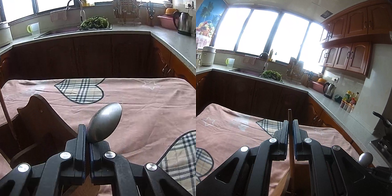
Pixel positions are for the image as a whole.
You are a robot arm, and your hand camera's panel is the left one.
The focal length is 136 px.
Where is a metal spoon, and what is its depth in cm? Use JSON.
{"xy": [105, 122], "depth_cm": 9.7}
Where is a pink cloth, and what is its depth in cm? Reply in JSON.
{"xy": [148, 107], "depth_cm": 35.0}
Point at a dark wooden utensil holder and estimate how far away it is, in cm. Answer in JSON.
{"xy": [36, 129], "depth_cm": 16.7}
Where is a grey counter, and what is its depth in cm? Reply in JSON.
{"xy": [188, 48], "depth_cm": 60.0}
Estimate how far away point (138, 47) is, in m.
1.110
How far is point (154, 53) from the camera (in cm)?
97.9
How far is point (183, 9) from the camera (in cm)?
104.6
